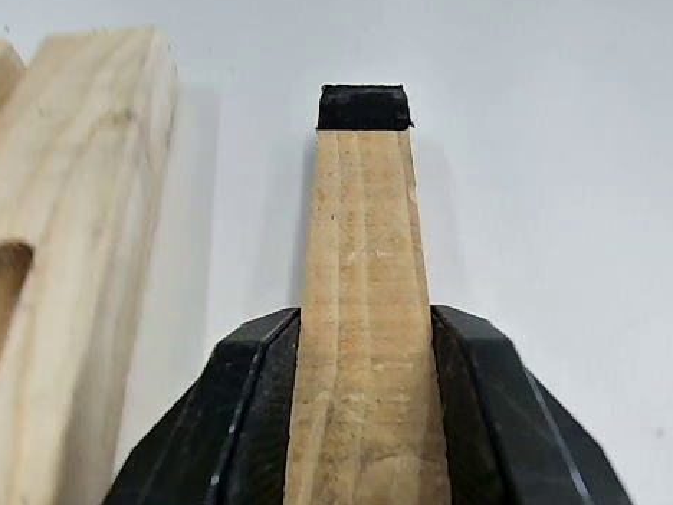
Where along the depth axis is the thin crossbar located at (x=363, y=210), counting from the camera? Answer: 11.7 cm
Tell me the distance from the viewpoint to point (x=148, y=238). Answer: 12.0 cm
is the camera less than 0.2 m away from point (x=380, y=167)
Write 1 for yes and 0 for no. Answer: 1
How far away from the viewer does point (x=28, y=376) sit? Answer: 7.8 cm
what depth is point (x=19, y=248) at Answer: 9.8 cm
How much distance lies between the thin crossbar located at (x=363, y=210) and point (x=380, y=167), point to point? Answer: 1.7 cm
